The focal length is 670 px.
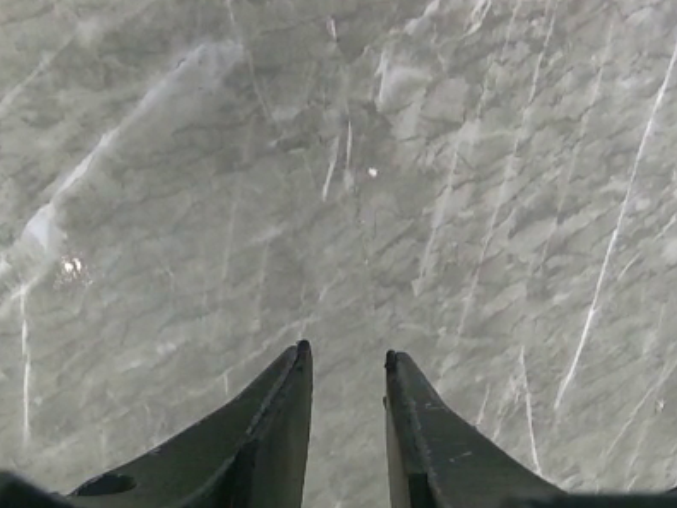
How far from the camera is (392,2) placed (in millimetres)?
250

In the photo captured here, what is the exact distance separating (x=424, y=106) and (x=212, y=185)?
0.293ft

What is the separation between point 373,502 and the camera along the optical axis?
0.321 metres

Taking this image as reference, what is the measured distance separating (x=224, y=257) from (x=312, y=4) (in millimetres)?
97

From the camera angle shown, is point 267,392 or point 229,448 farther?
point 267,392

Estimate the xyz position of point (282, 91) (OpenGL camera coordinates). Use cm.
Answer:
(-2.0, 5.8, -24.5)

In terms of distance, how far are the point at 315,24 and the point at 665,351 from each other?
0.893ft

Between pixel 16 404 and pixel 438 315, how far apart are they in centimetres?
17.3

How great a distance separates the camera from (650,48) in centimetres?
30.2

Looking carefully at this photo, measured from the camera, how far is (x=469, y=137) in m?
0.280

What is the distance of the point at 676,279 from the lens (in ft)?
1.172

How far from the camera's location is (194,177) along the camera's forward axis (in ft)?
0.794

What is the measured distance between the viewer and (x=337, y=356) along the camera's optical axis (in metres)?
0.288

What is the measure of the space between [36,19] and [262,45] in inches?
2.78

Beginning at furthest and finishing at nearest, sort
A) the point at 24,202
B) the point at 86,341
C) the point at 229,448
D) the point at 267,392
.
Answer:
the point at 86,341, the point at 24,202, the point at 267,392, the point at 229,448

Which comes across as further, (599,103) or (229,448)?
(599,103)

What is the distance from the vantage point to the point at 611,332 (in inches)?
13.76

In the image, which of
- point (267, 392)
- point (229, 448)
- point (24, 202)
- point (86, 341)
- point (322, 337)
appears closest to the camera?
point (229, 448)

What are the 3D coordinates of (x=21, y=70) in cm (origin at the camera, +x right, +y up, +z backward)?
(-9.7, 5.6, -21.2)

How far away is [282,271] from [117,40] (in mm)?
101

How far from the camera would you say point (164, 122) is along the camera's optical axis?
0.233 metres

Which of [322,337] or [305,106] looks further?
[322,337]

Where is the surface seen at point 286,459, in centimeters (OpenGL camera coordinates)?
(-0.9, -3.7, -12.0)
